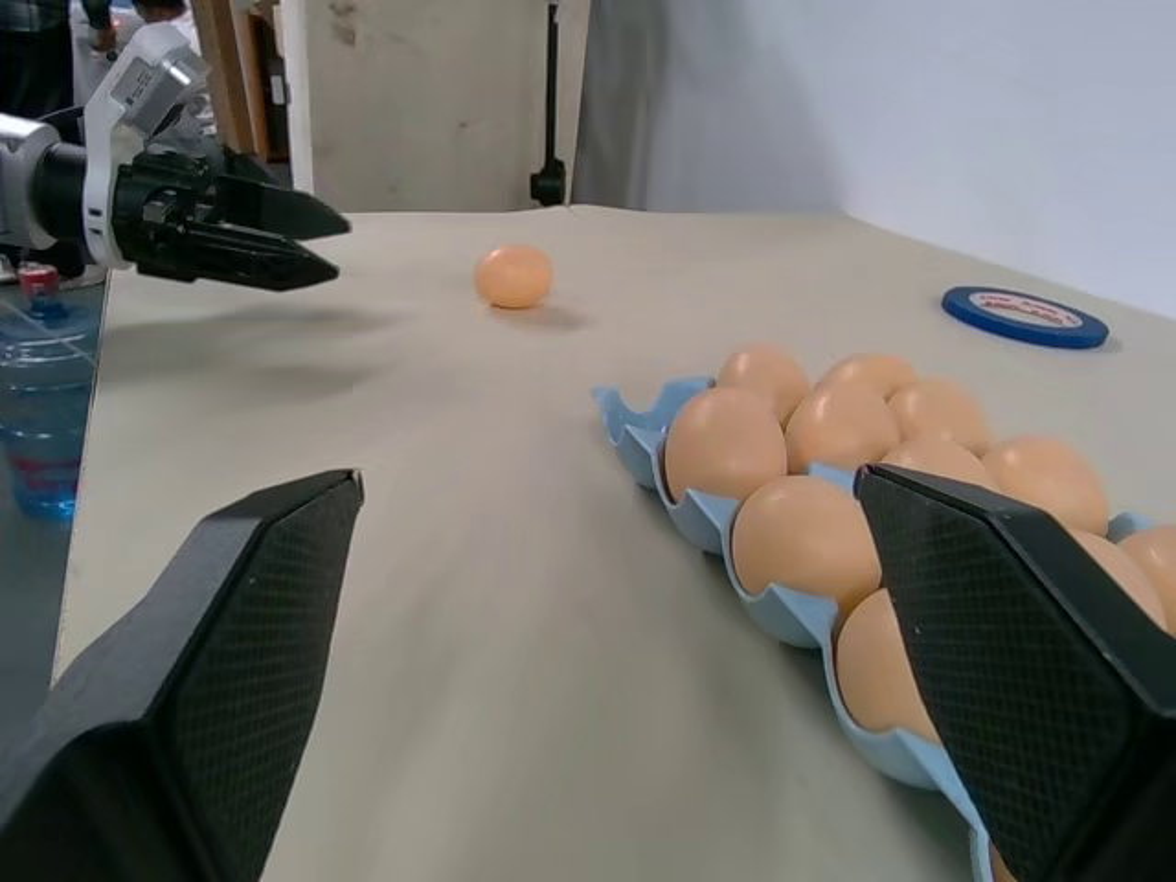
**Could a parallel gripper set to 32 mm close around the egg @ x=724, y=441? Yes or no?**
No.

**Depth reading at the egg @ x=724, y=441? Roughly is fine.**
Approx. 251 mm.

